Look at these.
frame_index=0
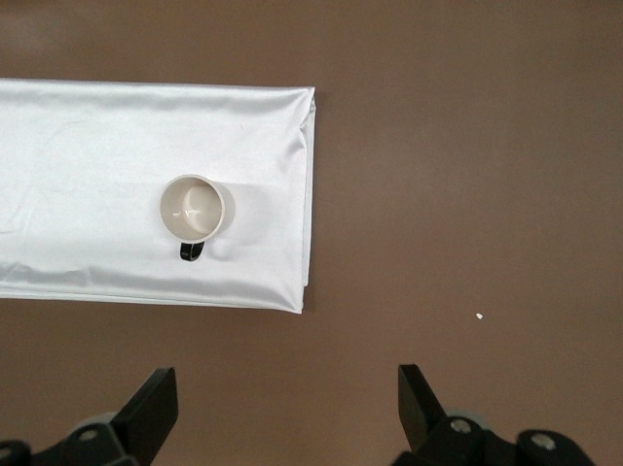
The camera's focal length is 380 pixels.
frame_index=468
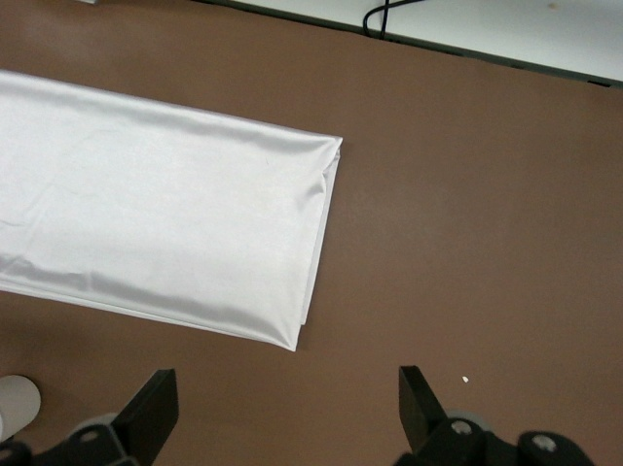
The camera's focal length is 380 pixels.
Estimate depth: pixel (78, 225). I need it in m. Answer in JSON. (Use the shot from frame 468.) {"estimate_m": 0.61}
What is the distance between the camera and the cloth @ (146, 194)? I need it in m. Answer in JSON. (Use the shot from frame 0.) {"estimate_m": 0.60}
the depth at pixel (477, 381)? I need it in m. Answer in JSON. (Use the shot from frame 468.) {"estimate_m": 0.62}
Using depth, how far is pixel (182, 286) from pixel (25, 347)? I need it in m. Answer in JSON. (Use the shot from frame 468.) {"estimate_m": 0.28}
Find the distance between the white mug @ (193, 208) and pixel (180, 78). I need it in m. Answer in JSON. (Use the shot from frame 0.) {"estimate_m": 0.21}
